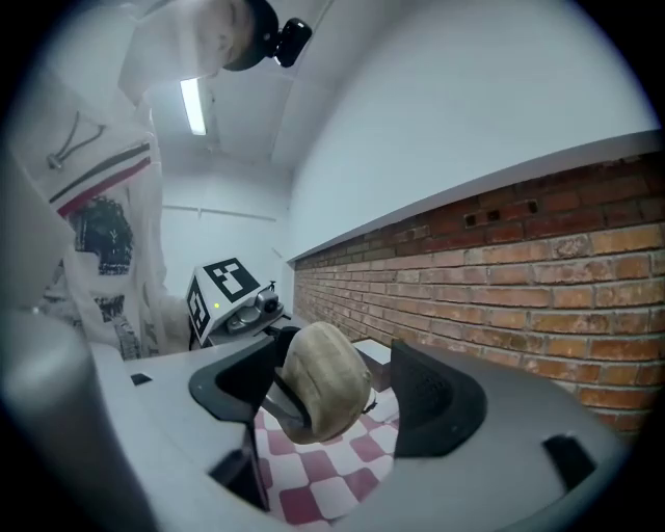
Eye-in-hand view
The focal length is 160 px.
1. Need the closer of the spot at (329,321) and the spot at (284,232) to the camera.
the spot at (329,321)
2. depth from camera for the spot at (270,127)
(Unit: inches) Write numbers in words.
sixty inches
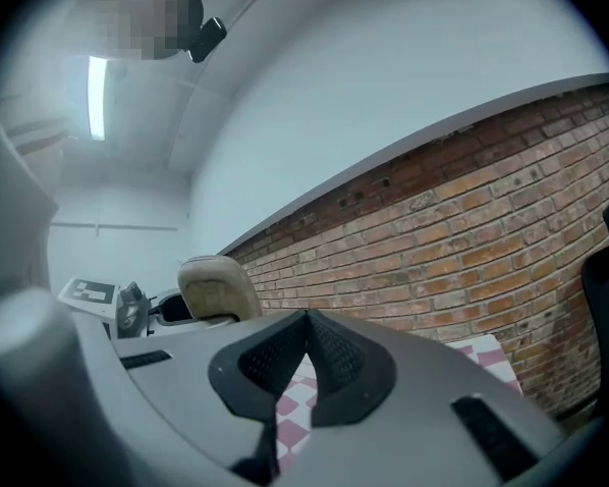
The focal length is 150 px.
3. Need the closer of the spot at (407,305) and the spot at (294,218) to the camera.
the spot at (407,305)
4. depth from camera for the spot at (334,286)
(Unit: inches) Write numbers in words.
twenty-six inches
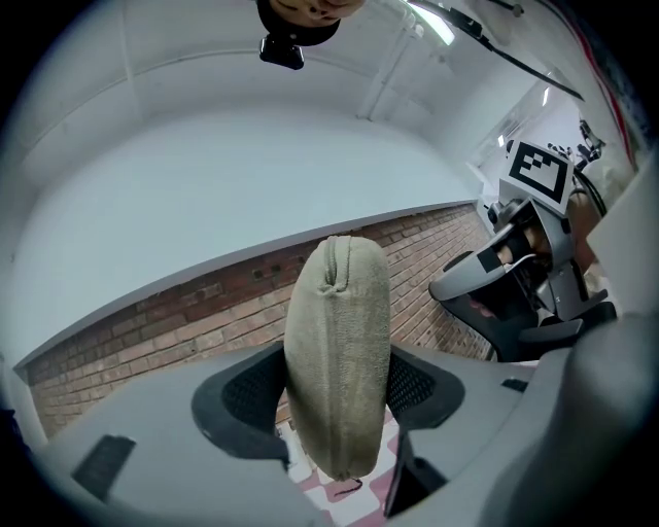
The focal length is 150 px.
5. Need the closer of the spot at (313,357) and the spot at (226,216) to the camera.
the spot at (313,357)
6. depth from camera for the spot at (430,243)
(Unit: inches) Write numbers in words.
forty-one inches
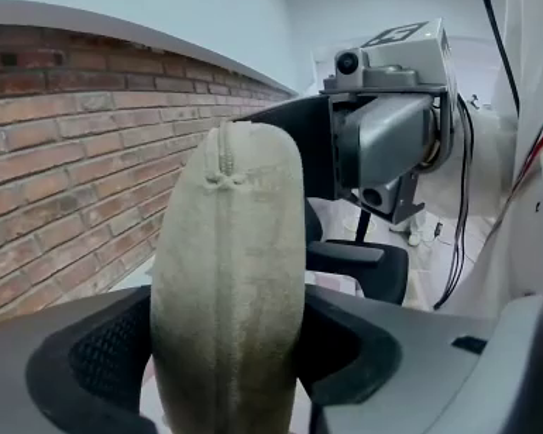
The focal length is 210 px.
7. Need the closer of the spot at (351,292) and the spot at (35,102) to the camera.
the spot at (35,102)
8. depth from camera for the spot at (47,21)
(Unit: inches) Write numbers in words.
six inches
